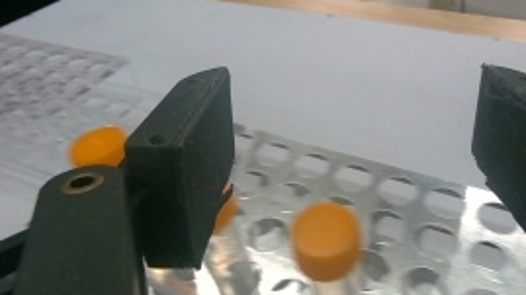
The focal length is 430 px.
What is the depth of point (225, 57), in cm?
46.5
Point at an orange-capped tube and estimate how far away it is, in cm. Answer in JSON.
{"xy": [325, 235], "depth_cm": 12.0}
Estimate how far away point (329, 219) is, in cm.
12.4
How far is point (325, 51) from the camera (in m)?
0.466
